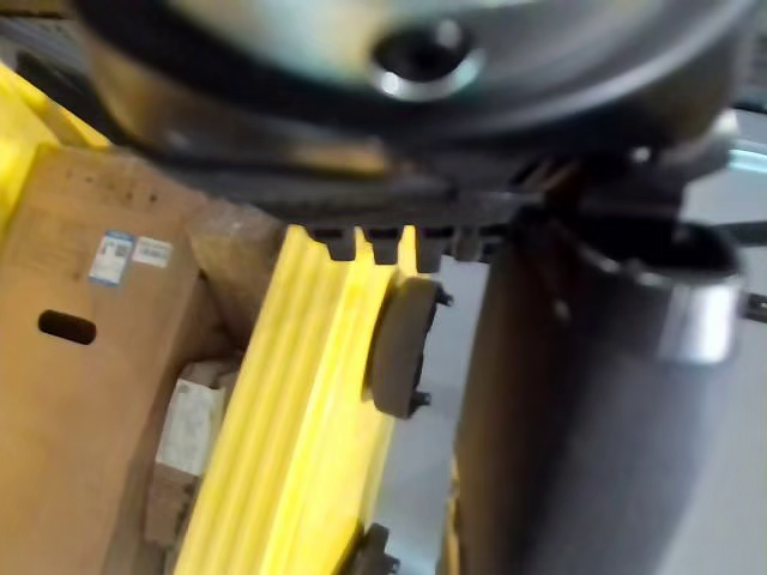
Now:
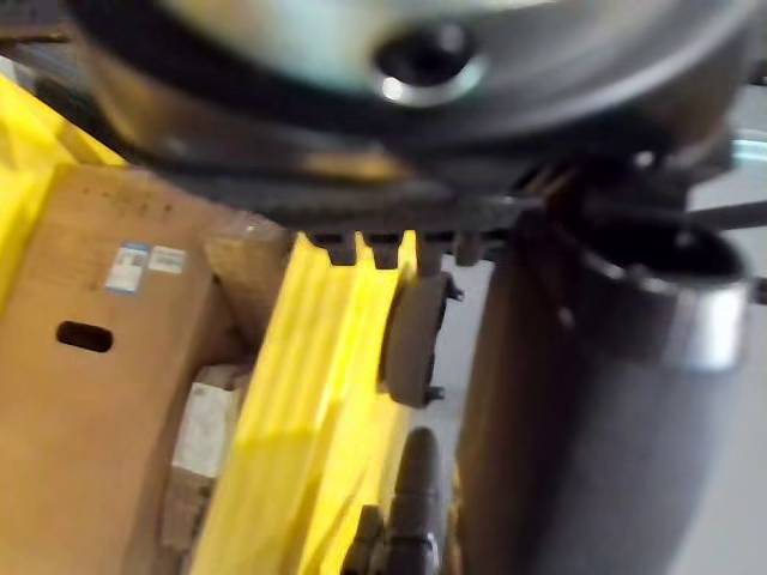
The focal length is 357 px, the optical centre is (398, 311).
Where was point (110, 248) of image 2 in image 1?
[94, 236]
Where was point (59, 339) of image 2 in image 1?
[40, 329]
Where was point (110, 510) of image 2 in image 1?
[93, 505]
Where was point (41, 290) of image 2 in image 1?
[22, 277]
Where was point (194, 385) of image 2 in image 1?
[179, 381]
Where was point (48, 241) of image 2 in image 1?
[29, 226]
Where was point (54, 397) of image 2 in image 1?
[36, 388]
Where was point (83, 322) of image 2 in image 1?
[65, 312]
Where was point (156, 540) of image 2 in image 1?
[139, 535]
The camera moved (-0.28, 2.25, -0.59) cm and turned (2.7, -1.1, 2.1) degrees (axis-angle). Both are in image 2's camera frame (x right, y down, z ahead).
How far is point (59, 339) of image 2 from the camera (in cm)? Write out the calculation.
Match in image 1: (40, 329)
Lens distortion: small
With the camera's turn undone = (40, 329) rotated by (-2.7, 1.1, -2.1) degrees = (53, 358)
Shift in y = 358 - 339 = 19 px
Pixels from centre = 358 - 311 = 47 px
Depth = (focal length * move down - pixels from centre * move ahead) / shift = (357 * 2.25 - 47 * (-0.59)) / 19 = (803.25 - (-27.73)) / 19 = 830.98 / 19 = 43.7 cm
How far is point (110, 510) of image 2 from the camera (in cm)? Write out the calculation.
Match in image 1: (93, 505)
Lens distortion: small
With the camera's turn undone = (93, 505) rotated by (-2.7, 1.1, -2.1) degrees = (104, 535)
Shift in y = 535 - 510 = 25 px
Pixels from centre = 535 - 311 = 224 px
Depth = (focal length * move down - pixels from centre * move ahead) / shift = (357 * 2.25 - 224 * (-0.59)) / 25 = (803.25 - (-132.16)) / 25 = 935.41 / 25 = 37.4 cm
